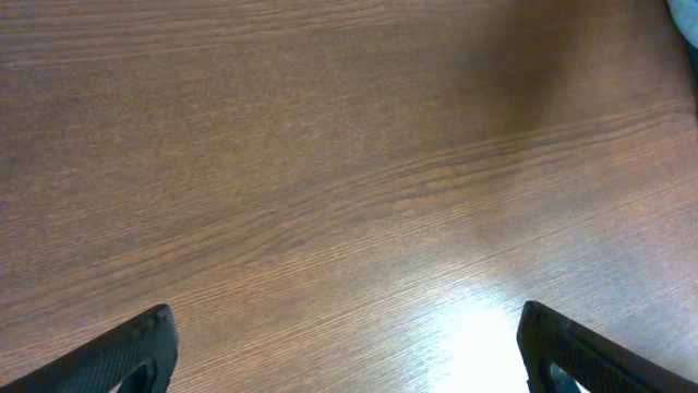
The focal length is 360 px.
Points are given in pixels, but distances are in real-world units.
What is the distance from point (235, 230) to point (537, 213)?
0.926 ft

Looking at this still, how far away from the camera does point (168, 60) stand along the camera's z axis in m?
0.265

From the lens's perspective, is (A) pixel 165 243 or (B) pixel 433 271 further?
(B) pixel 433 271

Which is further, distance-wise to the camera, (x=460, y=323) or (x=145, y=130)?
(x=460, y=323)

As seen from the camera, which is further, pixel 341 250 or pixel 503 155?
pixel 503 155

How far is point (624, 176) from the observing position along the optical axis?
38.8cm

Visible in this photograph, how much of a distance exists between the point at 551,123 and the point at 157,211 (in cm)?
37.6

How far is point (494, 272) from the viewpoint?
324 millimetres

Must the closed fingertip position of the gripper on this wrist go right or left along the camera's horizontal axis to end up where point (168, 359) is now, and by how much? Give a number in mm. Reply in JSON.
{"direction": "left", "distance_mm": 47}

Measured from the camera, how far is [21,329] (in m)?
0.219

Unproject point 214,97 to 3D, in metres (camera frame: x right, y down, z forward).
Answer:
(-0.105, -0.076, 0.272)

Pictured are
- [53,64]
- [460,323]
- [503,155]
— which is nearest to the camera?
[53,64]

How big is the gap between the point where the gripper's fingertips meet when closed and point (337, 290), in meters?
0.189

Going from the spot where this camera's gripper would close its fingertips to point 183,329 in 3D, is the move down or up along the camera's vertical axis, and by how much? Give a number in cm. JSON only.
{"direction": "down", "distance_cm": 5.8}

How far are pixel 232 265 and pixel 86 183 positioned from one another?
0.370 ft

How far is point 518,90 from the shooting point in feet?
1.182

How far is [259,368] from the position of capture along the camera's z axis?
256 mm

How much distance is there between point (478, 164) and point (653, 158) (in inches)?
9.52

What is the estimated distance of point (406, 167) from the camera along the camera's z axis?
0.311 metres

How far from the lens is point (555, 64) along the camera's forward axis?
0.380 m

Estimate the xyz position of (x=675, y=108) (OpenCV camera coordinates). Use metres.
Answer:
(0.397, -0.108, 0.428)

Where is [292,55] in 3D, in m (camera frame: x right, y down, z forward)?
(-0.048, -0.118, 0.295)

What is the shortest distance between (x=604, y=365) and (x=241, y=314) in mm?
237

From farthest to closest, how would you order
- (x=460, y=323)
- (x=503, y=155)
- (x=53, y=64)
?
(x=503, y=155) > (x=460, y=323) > (x=53, y=64)

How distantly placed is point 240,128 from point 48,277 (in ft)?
0.524

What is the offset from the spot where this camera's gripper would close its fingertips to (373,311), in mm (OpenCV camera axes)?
(19, 59, 191)

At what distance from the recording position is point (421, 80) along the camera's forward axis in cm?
32.8
